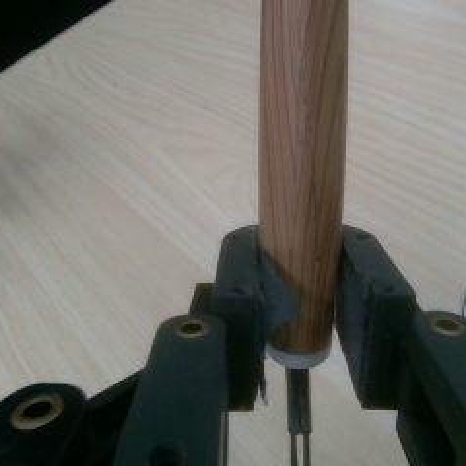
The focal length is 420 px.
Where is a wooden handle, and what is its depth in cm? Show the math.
Pixel: (301, 131)
Opposite edges: (261, 181), (343, 182)
Size in the image = √((343 - 261)² + (182 - 181)²) = 82 px
Actual size ≈ 1.7 cm
Depth = focal length × actual size / size in the image = 420 × 1.7 / 82 = 8.7 cm
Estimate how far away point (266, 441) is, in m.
0.20
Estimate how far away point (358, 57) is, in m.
0.33
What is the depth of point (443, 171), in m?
0.25
